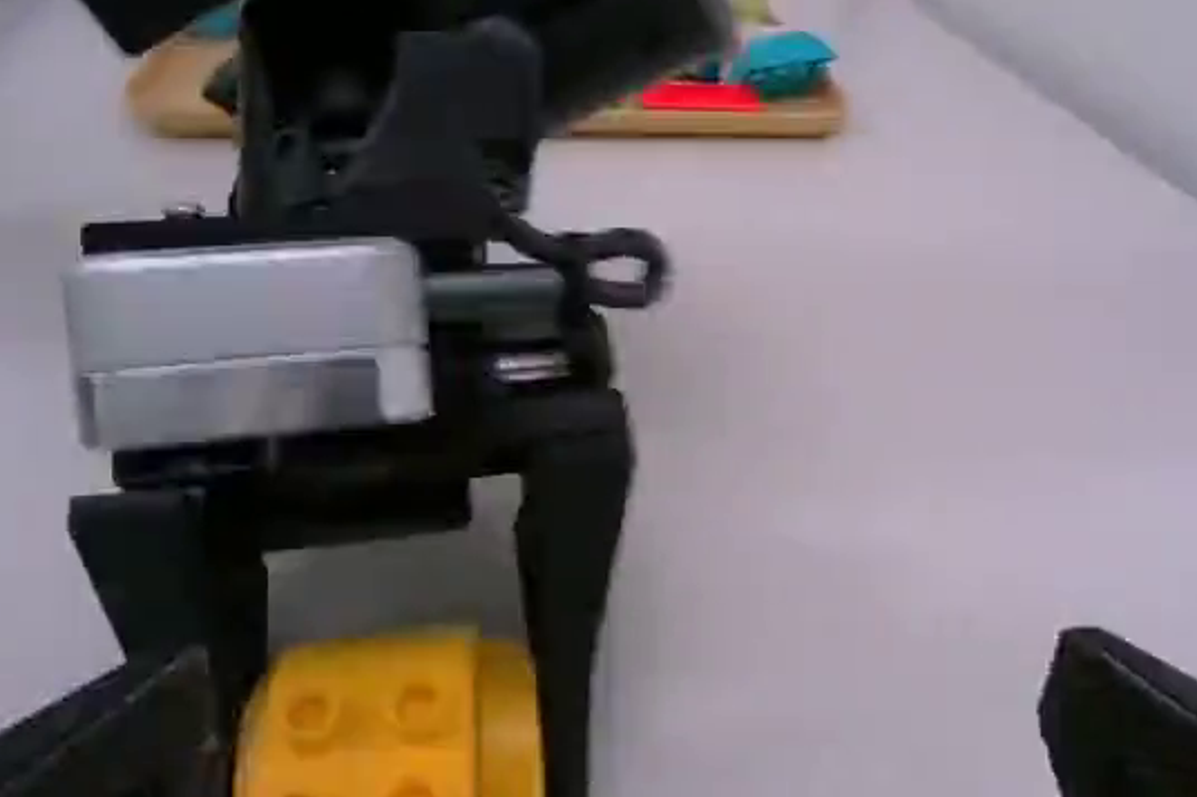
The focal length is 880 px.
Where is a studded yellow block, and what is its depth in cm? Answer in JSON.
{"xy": [389, 753], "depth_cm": 14.5}
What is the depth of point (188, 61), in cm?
48.5
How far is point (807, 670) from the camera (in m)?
0.215
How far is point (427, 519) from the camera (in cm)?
19.9
